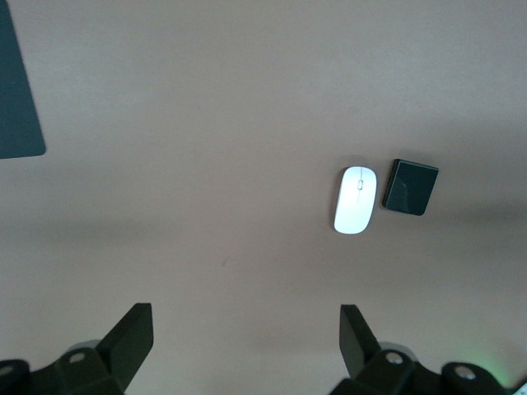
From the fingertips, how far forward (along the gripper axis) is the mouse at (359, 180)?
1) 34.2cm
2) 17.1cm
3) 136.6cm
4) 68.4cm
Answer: 1) 34.2cm
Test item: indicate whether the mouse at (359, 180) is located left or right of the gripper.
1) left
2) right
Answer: 2) right
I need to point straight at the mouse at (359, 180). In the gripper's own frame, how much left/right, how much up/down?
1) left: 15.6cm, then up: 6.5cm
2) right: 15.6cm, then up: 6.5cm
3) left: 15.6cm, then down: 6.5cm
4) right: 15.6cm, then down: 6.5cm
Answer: 2) right: 15.6cm, then up: 6.5cm
